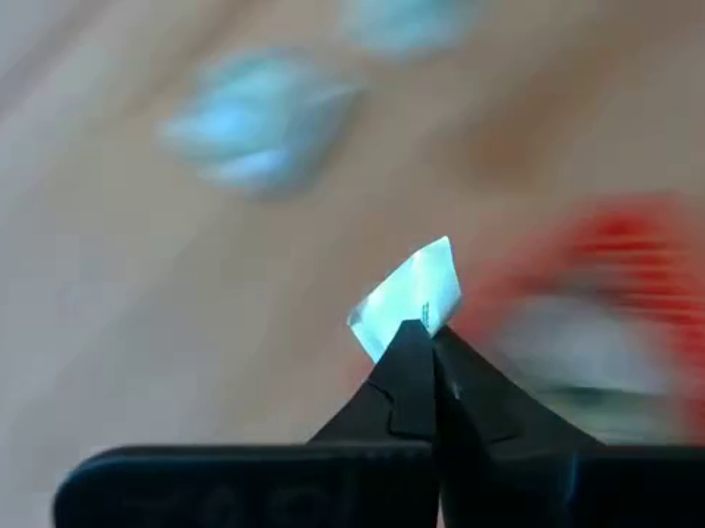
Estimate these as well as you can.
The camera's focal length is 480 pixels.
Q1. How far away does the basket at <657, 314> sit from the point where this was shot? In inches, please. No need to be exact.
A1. 8 in.

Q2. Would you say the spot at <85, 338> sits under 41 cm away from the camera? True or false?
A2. True.

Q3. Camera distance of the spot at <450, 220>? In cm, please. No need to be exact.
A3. 20 cm.

